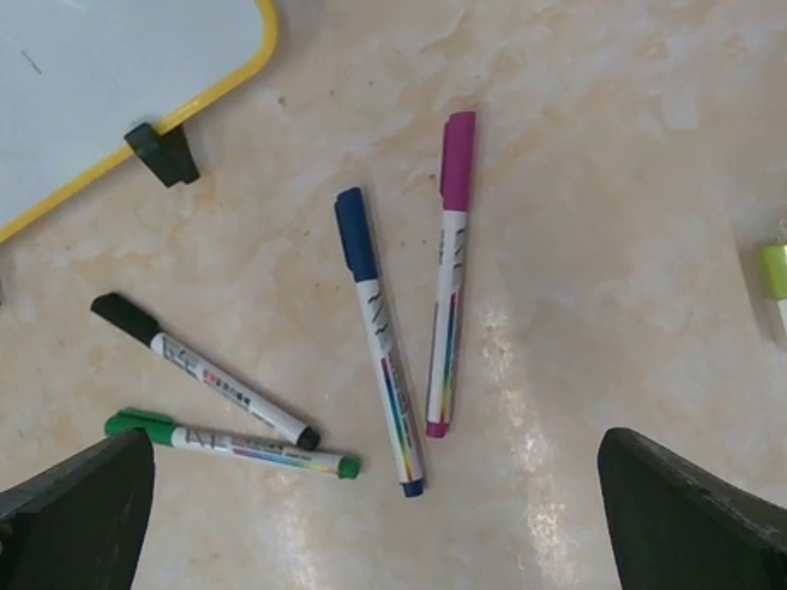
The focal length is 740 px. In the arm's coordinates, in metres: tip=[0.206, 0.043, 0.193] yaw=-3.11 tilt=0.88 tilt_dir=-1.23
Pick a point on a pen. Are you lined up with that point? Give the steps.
Pen: at (357, 247)
Where the gripper would land if lowered straight down: (529, 369)
Error right in the picture ≈ -0.075 m
Error up in the picture ≈ 0.053 m
Picture right, in the arm's axes = (cos(yaw), sin(yaw)) = (cos(-3.11), sin(-3.11)) = (-1.000, -0.032)
Picture up, in the arm's axes = (-sin(yaw), cos(yaw)) = (0.032, -1.000)
Move = error right × picture right + error up × picture up = -0.075 × (-1.000, -0.032) + 0.053 × (0.032, -1.000) = (0.077, -0.051) m
Goal = tip + move = (0.206, 0.043) + (0.077, -0.051) = (0.283, -0.008) m
Length of the move = √(0.077² + (-0.051)²) = 0.092 m
Lined up (within 0.02 m)? 0.092 ≥ 0.02, so no
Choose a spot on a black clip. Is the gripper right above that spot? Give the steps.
Black clip: at (162, 151)
Where the gripper would land if lowered straight down: (529, 369)
Error right in the picture ≈ -0.166 m
Error up in the picture ≈ 0.098 m
Picture right, in the arm's axes = (cos(yaw), sin(yaw)) = (cos(-3.11), sin(-3.11)) = (-1.000, -0.032)
Picture up, in the arm's axes = (-sin(yaw), cos(yaw)) = (0.032, -1.000)
Move = error right × picture right + error up × picture up = -0.166 × (-1.000, -0.032) + 0.098 × (0.032, -1.000) = (0.169, -0.093) m
Goal = tip + move = (0.206, 0.043) + (0.169, -0.093) = (0.375, -0.050) m
Length of the move = √(0.169² + (-0.093)²) = 0.193 m
Lined up (within 0.02 m)? 0.193 ≥ 0.02, so no
